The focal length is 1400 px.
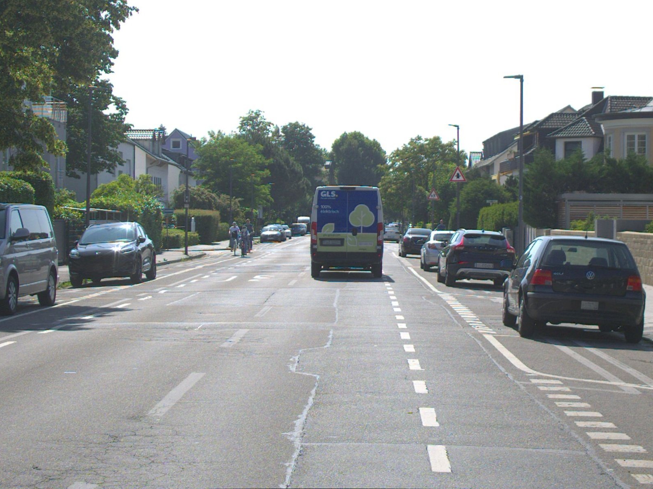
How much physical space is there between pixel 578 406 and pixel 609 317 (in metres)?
7.01

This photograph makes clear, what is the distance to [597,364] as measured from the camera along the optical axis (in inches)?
626

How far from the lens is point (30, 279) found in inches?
950

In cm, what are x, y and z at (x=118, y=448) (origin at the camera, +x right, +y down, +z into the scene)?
(-140, 137, 938)

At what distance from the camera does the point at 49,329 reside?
19578 mm

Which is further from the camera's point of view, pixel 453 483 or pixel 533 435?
pixel 533 435

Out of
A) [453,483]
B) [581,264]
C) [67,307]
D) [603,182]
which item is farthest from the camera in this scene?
[603,182]

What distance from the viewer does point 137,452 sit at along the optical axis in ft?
30.4

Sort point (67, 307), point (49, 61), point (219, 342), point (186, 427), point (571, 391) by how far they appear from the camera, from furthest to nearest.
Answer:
1. point (49, 61)
2. point (67, 307)
3. point (219, 342)
4. point (571, 391)
5. point (186, 427)

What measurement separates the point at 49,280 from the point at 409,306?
6565 mm

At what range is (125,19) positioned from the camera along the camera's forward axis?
30654mm

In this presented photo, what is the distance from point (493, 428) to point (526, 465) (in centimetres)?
149

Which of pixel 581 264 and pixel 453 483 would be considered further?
pixel 581 264

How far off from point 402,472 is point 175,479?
4.56 ft

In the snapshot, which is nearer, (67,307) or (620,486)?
(620,486)

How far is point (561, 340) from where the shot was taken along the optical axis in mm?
19285

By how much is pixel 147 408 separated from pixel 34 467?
2.62 m

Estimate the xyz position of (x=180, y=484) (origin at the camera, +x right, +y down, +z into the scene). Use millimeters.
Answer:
(-851, 1395, 8159)

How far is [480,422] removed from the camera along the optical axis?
10.8 meters

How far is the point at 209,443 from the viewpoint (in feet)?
31.2

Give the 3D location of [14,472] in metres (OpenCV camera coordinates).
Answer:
(-1.89, 1.37, 8.45)

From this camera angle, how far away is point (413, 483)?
8.23 m

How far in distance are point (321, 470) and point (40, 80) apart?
82.8ft
